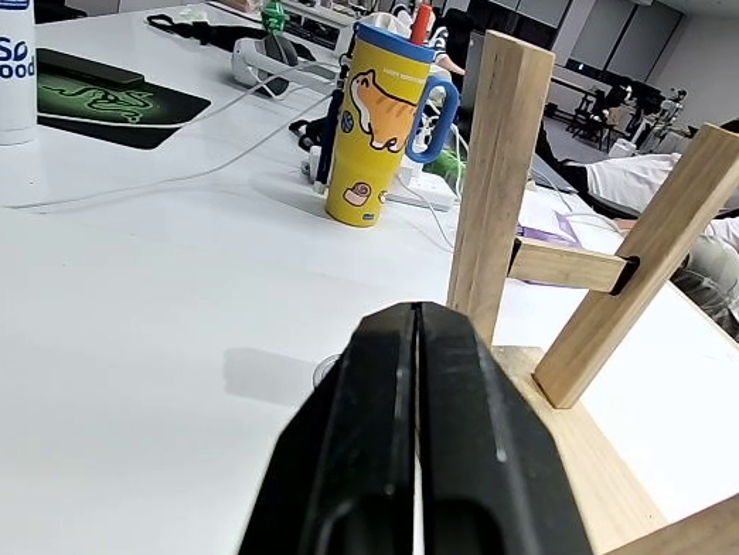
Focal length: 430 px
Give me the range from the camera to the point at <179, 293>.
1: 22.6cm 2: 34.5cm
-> 2
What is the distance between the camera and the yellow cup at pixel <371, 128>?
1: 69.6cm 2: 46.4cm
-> 2
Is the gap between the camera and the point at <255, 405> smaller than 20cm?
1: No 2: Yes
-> 1
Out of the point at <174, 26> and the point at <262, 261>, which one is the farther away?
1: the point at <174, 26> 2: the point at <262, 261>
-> 1
